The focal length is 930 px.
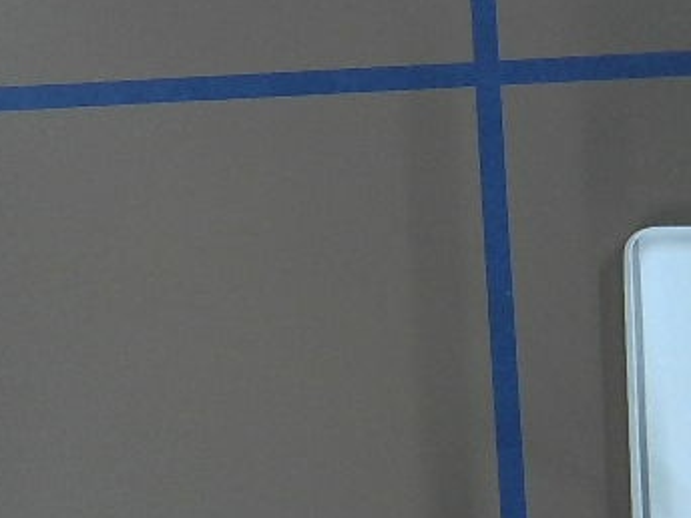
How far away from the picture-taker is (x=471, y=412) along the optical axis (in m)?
0.38

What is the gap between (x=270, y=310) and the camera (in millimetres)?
374

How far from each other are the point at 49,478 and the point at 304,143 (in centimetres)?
16.9

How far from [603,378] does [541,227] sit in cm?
6.3

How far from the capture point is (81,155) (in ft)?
1.23

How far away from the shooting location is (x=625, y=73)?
0.38 metres

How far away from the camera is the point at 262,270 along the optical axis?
1.229 ft

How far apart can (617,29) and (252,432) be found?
8.56 inches

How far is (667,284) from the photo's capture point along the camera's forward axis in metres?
0.38

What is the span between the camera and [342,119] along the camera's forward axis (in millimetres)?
376

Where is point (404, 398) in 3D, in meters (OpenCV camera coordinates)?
(0.023, 0.055, 0.375)

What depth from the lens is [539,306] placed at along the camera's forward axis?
376 millimetres

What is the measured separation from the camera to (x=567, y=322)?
37.7cm

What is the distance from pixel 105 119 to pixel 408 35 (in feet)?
0.42

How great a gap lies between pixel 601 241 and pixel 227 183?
0.492 ft

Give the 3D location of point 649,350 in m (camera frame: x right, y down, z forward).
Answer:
(0.118, 0.035, 0.375)

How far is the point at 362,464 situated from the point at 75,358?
12.2 centimetres

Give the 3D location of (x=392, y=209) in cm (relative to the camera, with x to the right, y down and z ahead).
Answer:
(1.9, -2.0, 37.6)
